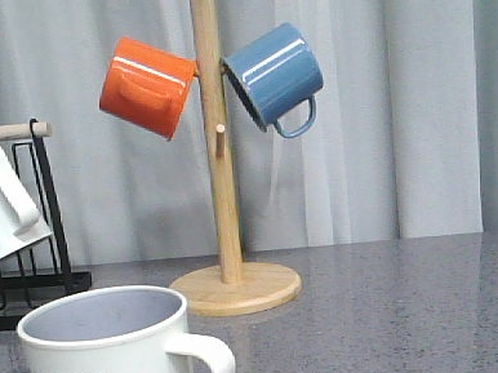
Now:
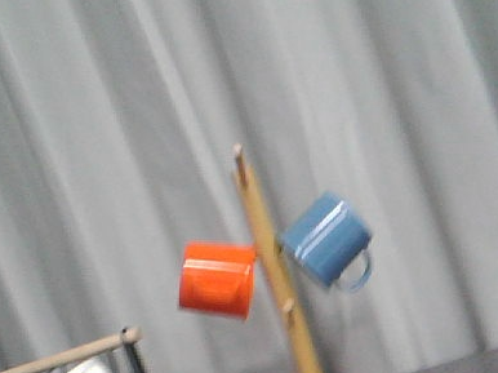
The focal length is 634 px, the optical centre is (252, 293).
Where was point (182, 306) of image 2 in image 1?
[102, 110]
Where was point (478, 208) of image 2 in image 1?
[432, 91]
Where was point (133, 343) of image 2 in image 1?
[41, 138]
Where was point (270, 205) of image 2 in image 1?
[222, 35]
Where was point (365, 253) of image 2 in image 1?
[310, 104]
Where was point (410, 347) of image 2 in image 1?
[330, 221]
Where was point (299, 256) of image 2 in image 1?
[242, 83]
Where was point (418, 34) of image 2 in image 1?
out of view
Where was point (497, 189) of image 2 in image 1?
[456, 75]
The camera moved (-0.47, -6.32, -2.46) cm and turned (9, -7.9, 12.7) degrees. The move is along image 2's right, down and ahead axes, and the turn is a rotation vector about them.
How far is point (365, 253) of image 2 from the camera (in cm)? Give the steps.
Same point in image 1: (310, 104)
Lens distortion: small
Corrected for the turn = (310, 104) rotated by (-9, 7.9, -12.7) degrees = (364, 188)
Parallax in y = 188 - 253 = -65 px
Pixels from centre = 188 - 293 = -105 px
Depth = (focal length * move down - pixels from centre * move ahead) / parallax = (634 * (-6.32) - (-105) * (-2.46)) / (-65) = (-4006.88 - 258.3) / (-65) = -4265.18 / (-65) = 65.6 cm
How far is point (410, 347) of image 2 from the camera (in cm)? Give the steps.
Same point in image 1: (330, 221)
Lens distortion: small
Corrected for the turn = (330, 221) rotated by (-9, 7.9, -12.7) degrees = (412, 294)
Parallax in y = 294 - 347 = -53 px
Pixels from centre = 294 - 293 = 1 px
Depth = (focal length * move down - pixels from centre * move ahead) / parallax = (634 * (-6.32) - 1 * (-2.46)) / (-53) = (-4006.88 - (-2.46)) / (-53) = -4004.42 / (-53) = 75.6 cm
